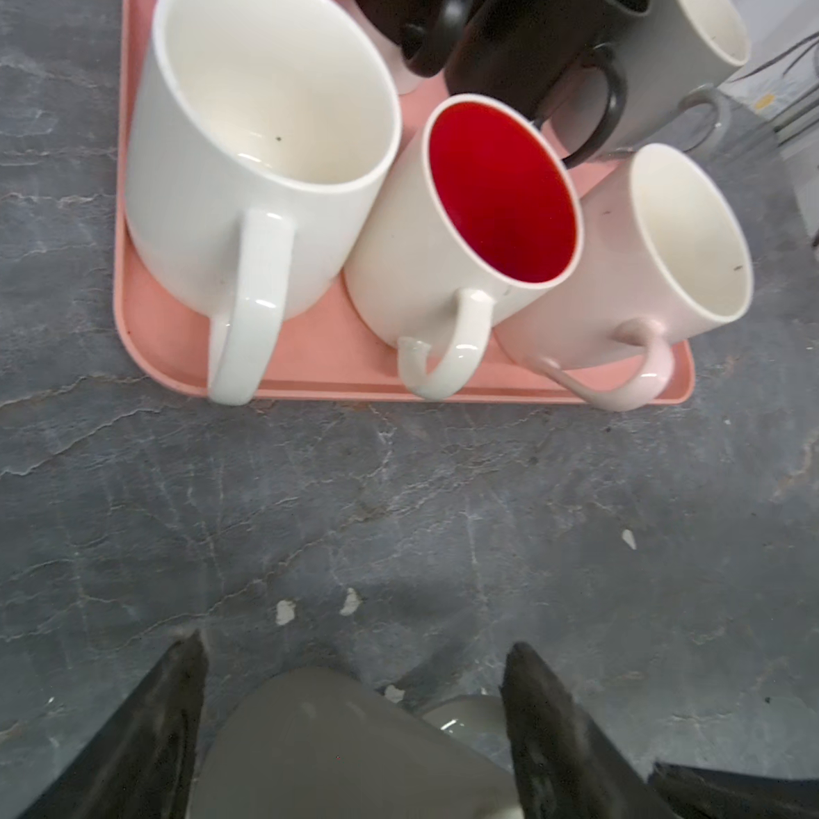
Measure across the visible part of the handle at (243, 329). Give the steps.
True size ≈ 6.4 cm
Edges: (223, 404), (276, 213)
Apparent size = √((276 - 223)² + (404 - 213)²) = 198 px
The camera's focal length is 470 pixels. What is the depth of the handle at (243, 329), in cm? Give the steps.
Depth = focal length · true size / apparent size = 470 · 6.4 / 198 = 15.2 cm
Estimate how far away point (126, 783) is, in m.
0.064
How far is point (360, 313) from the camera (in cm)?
23.2
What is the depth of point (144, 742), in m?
0.069
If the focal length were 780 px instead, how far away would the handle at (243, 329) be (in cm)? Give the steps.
Depth = focal length · true size / apparent size = 780 · 6.4 / 198 = 25.2 cm
